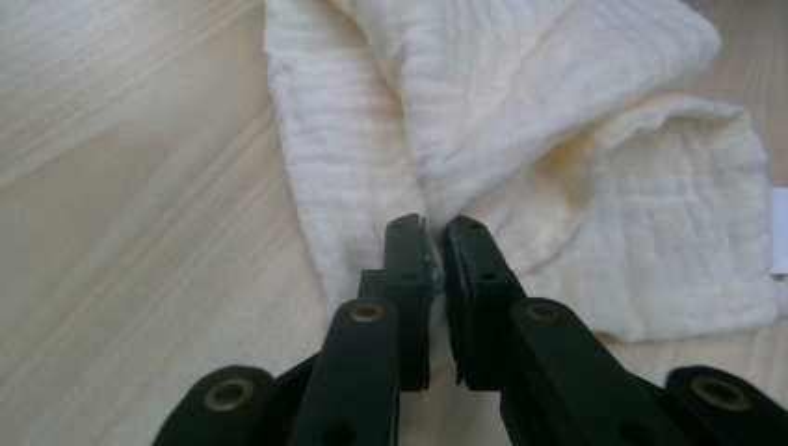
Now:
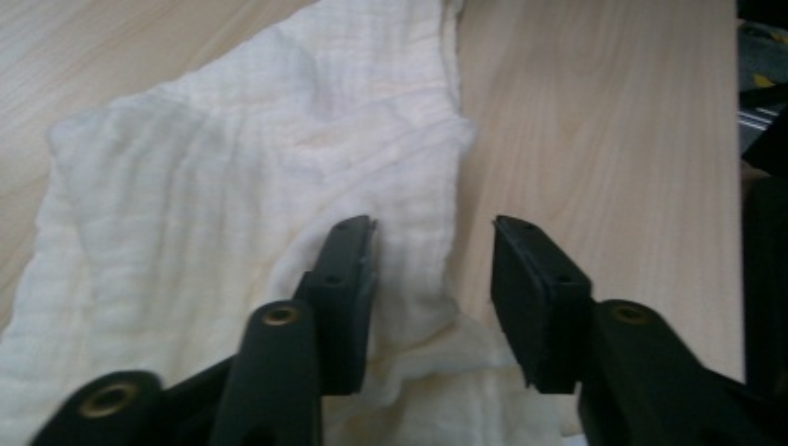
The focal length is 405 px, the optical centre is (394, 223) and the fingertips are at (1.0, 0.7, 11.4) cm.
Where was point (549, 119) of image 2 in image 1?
[776, 68]
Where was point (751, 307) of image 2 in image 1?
out of view
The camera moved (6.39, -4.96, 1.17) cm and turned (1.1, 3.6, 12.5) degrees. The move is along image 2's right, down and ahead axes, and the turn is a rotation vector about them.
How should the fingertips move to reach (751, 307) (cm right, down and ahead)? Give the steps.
Match in image 1: out of view, so can't triangulate
Estimated depth ≈ 19.7 cm
Right of the camera ≈ 17.6 cm
Down from the camera ≈ 4.1 cm
Offset = (right, down, depth) − fingertips = (17.6, 4.1, 19.7) − (1.0, 0.7, 11.4) = (16.6, 3.4, 8.3) cm
If I closed now, would that point be between the fingertips? no
